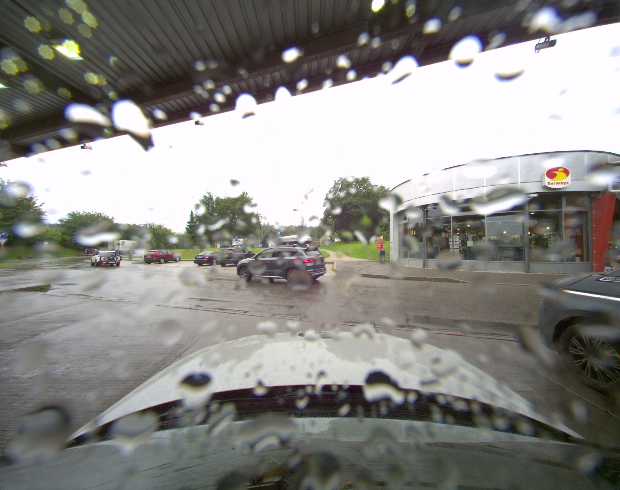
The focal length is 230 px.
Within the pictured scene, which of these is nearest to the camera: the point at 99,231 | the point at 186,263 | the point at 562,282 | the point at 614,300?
the point at 614,300

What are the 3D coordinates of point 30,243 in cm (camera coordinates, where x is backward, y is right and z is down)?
(-4296, -5260, 0)

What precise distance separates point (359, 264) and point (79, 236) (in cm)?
6966

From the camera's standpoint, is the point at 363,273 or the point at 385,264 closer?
the point at 363,273

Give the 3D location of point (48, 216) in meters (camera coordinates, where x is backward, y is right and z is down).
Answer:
(-44.03, -50.49, -5.11)

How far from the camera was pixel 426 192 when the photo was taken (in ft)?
44.1

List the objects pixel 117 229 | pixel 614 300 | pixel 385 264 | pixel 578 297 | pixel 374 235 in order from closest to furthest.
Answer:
pixel 614 300, pixel 578 297, pixel 385 264, pixel 374 235, pixel 117 229

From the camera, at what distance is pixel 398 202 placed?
15.8 m

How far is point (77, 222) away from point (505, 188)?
7757 cm

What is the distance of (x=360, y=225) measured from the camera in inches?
1921

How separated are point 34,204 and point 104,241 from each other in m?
18.1

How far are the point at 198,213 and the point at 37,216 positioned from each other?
1042 inches

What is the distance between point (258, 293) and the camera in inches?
303

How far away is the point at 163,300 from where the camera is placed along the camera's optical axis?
22.5ft

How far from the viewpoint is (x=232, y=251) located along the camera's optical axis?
1991 cm

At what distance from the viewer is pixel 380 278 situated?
10.5 meters

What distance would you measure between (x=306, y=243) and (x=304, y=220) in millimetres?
13361

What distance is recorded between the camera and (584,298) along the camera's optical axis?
246 centimetres

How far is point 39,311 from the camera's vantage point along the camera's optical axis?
5627 mm

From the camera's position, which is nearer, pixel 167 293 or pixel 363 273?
pixel 167 293

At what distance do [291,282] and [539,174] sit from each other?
39.8ft

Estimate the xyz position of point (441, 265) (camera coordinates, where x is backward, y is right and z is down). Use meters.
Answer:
(-13.11, 7.18, 1.21)
